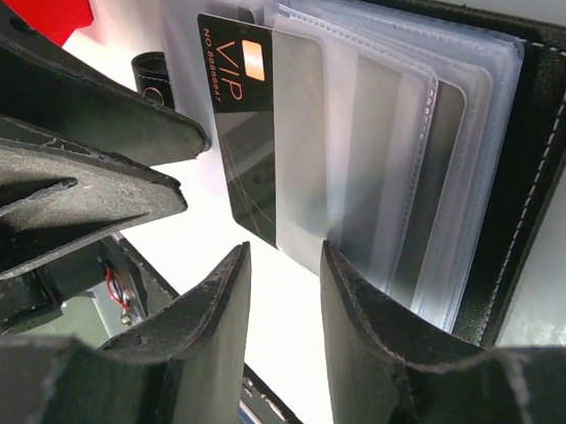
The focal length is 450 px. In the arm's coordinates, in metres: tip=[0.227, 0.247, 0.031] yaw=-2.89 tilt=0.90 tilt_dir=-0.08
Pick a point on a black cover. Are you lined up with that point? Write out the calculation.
Black cover: at (563, 65)
Going straight down, the gripper lands at: (305, 242)
Error right in the image ≈ 0.057 m
Error up in the image ≈ 0.076 m
Image right, in the arm's axes = (cos(yaw), sin(yaw)) = (cos(-2.89), sin(-2.89)) = (-0.969, -0.249)
Image up, in the arm's axes = (-sin(yaw), cos(yaw)) = (0.249, -0.969)
Move = error right * image right + error up * image up = 0.057 * (-0.969, -0.249) + 0.076 * (0.249, -0.969) = (-0.036, -0.088) m
New position = tip + move = (0.227, 0.247) + (-0.036, -0.088) = (0.191, 0.159) m
Distance to move = sqrt((-0.036)^2 + (-0.088)^2) = 0.095 m
Lined up (within 0.02 m)? 0.095 >= 0.02, so no
